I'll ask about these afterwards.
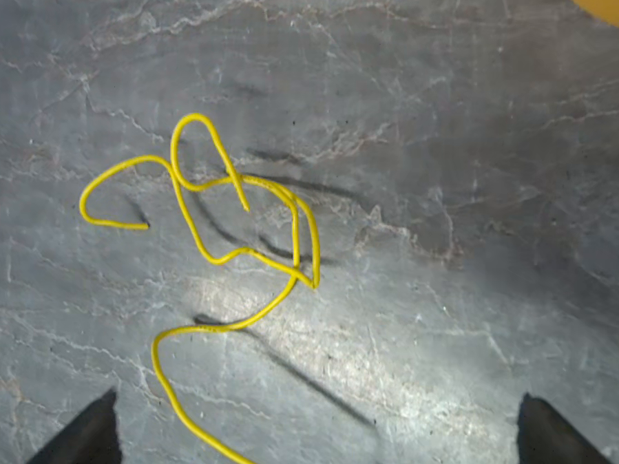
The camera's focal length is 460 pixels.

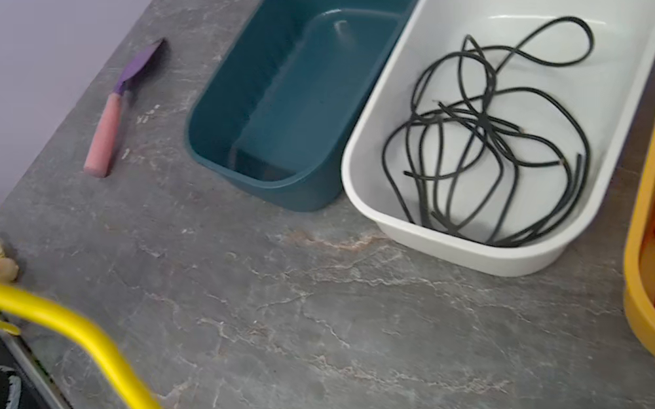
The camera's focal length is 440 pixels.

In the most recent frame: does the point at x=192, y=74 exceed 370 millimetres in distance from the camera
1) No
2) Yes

2

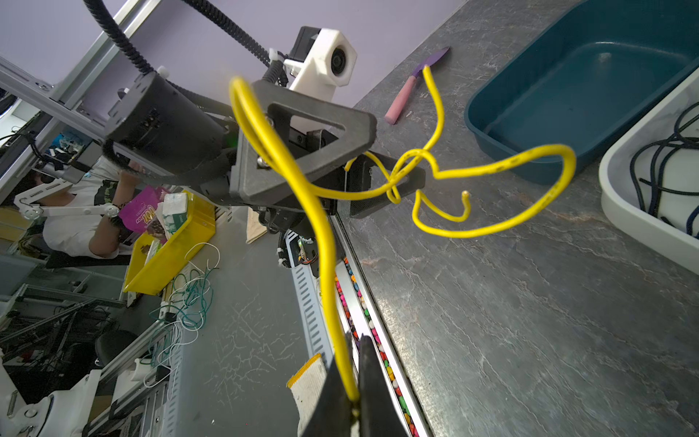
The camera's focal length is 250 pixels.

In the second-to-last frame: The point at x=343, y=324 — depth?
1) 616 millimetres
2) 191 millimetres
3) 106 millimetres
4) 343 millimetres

4

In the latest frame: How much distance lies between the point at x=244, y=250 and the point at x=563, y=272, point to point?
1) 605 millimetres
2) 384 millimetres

1

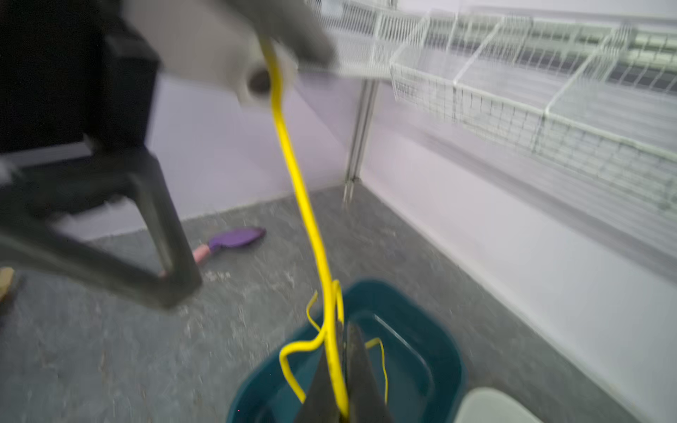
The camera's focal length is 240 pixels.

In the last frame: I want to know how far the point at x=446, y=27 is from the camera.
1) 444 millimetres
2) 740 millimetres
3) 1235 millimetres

1

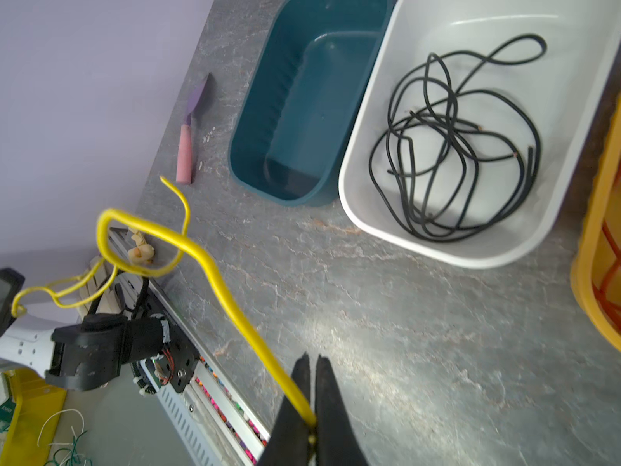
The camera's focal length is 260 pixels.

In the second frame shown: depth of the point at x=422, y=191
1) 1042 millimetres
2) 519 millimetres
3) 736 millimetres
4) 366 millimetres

4

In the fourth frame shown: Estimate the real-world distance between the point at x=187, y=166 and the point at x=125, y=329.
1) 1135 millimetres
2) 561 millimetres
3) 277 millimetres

3

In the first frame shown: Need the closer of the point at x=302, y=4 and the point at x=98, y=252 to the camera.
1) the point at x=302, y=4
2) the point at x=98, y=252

1

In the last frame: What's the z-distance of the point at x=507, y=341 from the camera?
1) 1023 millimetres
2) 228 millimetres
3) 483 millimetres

2

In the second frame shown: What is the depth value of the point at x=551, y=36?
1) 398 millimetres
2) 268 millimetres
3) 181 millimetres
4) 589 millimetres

1

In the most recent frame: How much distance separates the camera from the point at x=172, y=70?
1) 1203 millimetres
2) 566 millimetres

2

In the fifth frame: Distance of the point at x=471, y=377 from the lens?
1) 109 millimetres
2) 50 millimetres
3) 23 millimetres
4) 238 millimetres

4

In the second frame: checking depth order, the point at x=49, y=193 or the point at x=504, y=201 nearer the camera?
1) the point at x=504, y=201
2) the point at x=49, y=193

1

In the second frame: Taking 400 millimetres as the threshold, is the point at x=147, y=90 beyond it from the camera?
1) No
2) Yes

2

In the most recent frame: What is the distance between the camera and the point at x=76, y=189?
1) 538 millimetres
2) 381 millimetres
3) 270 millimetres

1

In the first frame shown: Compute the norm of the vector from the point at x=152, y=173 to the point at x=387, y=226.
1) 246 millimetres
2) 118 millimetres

2

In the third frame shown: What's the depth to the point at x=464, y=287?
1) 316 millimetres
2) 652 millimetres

1

